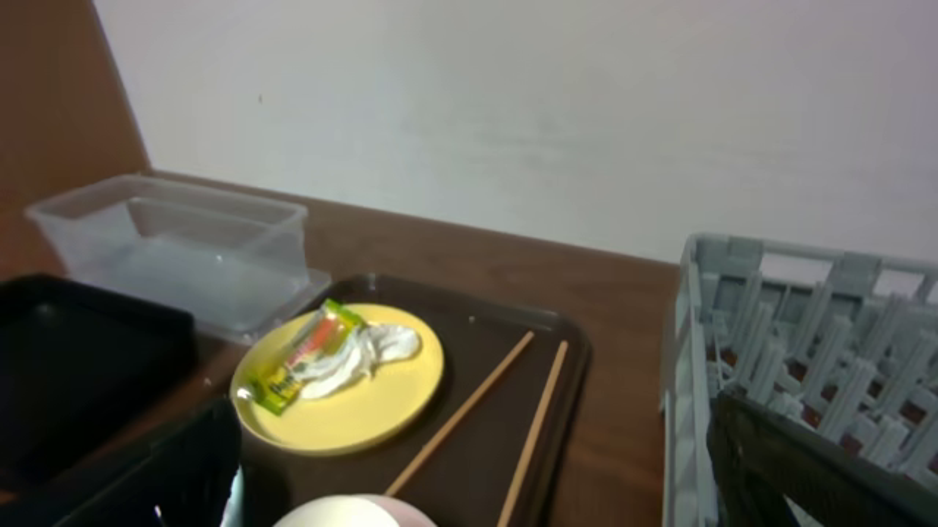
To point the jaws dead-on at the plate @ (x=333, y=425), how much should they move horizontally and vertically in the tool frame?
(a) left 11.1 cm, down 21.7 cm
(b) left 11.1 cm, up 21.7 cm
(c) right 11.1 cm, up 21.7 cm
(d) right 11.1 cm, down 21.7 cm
(a)
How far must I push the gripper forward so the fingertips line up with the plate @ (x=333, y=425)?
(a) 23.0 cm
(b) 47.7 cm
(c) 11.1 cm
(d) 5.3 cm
(a)
